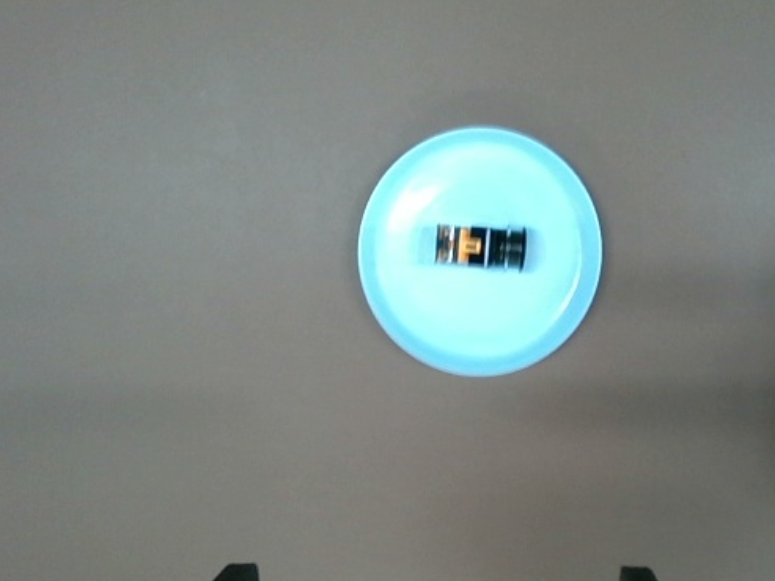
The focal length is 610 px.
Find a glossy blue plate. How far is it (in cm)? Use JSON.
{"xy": [464, 319], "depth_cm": 48.6}
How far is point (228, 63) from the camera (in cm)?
45.5
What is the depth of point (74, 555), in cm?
54.9
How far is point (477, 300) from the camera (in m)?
0.483
